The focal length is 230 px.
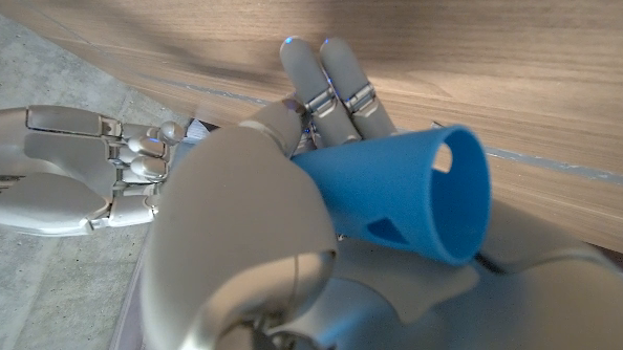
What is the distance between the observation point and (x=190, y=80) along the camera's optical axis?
0.39 meters

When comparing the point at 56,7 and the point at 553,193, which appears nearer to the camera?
the point at 553,193

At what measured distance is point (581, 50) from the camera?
4.31 inches

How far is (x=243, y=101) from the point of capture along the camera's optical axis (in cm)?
38.4

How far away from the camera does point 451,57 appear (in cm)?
14.2

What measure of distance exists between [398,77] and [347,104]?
8.5 centimetres

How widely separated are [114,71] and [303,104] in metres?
0.66

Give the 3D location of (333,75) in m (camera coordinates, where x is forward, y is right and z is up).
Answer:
(0.117, 0.011, 0.046)

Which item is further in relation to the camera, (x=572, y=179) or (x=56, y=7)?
(x=56, y=7)

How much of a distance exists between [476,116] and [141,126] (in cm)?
31.1

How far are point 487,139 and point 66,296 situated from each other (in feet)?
3.48

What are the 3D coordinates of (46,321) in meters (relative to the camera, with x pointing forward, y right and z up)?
(0.664, -0.751, -0.381)

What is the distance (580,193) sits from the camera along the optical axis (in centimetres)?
23.6

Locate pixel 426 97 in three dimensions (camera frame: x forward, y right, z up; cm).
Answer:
(18.8, 9.3, 5.7)

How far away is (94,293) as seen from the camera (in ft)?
2.45

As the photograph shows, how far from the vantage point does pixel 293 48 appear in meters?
0.12

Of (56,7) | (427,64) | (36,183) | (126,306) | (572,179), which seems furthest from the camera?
(126,306)

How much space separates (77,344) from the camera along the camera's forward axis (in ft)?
2.44

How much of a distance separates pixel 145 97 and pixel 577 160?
2.918 ft

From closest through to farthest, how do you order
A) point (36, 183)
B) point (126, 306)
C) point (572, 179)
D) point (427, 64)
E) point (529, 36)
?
point (529, 36)
point (427, 64)
point (36, 183)
point (572, 179)
point (126, 306)

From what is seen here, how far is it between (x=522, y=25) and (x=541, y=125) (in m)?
0.09

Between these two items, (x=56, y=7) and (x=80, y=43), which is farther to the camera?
(x=80, y=43)

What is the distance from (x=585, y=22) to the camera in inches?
3.88
